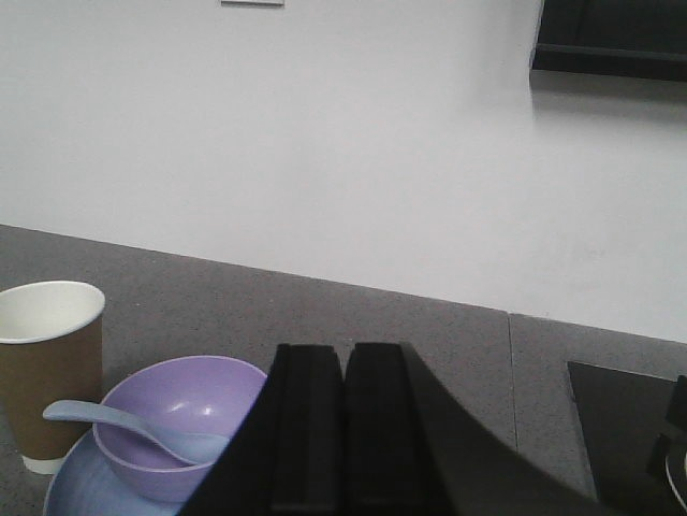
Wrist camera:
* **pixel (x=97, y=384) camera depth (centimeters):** 42
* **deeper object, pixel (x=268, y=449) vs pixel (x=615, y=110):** pixel (x=615, y=110)
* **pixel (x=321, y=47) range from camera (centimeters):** 65
